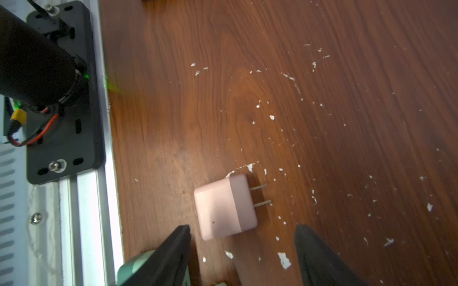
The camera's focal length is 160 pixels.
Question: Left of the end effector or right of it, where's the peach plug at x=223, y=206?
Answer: Left

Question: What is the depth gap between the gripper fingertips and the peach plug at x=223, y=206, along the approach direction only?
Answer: 3.3 cm

